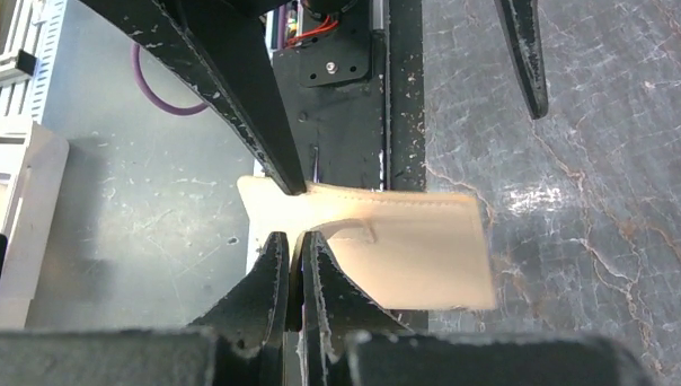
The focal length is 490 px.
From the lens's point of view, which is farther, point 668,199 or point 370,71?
point 370,71

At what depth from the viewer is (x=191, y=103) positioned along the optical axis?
0.518m

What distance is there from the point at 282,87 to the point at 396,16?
0.417 ft

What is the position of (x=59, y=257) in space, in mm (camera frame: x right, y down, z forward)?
(-323, 75, 535)

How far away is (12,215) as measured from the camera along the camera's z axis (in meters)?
0.505

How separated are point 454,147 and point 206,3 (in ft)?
0.896

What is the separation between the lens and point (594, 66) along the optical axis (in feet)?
1.242

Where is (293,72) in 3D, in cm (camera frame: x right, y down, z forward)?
(-4.7, -11.8, 47.6)

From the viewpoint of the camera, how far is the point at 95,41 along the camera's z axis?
61.3 centimetres

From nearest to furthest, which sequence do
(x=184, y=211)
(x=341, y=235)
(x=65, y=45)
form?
(x=341, y=235)
(x=184, y=211)
(x=65, y=45)

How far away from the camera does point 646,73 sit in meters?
0.364

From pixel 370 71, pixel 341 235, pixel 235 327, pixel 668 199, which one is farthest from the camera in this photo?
pixel 370 71

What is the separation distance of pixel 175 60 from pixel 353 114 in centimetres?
29.4

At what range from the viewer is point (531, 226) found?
36.6 centimetres

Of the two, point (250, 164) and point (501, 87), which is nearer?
point (501, 87)

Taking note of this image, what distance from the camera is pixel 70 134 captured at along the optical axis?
1.914 feet

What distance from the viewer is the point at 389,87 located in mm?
441

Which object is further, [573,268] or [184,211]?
[184,211]

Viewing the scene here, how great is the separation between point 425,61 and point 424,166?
0.097 meters

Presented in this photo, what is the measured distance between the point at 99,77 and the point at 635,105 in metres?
0.569

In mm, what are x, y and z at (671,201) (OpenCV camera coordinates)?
(219, 5, 338)

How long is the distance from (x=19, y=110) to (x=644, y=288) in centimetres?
73.4

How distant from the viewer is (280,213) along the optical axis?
0.190m
